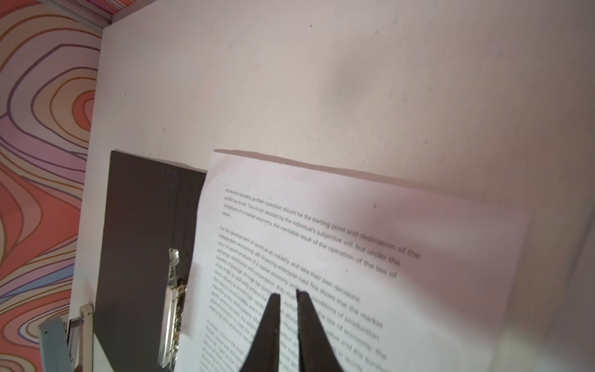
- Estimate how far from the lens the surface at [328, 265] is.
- About 0.134 m.
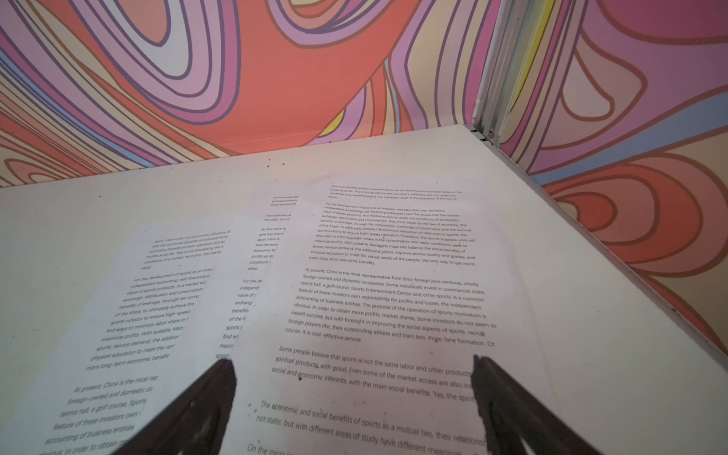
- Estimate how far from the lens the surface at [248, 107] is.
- About 0.375 m.
